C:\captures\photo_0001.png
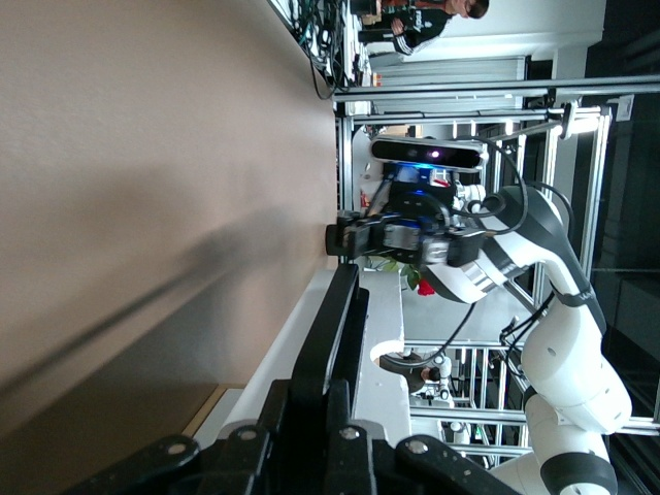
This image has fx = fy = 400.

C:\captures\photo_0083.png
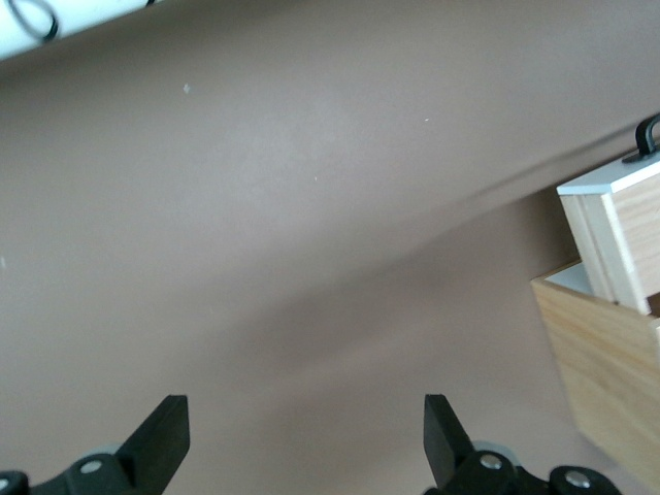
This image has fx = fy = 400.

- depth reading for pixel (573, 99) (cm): 53.0
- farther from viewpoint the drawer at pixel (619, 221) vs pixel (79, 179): pixel (79, 179)
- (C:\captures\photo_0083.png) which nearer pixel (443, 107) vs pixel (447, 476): pixel (447, 476)
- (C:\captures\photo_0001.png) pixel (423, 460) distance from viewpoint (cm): 10.3
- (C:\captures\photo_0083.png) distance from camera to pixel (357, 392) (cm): 56.3
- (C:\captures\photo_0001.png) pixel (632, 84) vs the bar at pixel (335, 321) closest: bar at pixel (335, 321)
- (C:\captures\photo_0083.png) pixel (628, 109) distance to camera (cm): 53.8
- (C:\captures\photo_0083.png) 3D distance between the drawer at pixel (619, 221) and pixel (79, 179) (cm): 59.9
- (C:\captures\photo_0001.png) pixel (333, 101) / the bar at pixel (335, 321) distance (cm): 124.0
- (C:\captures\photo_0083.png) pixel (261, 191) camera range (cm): 51.1
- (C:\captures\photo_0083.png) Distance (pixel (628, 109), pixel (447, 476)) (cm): 61.7
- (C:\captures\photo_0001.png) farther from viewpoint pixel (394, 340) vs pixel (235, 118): pixel (235, 118)
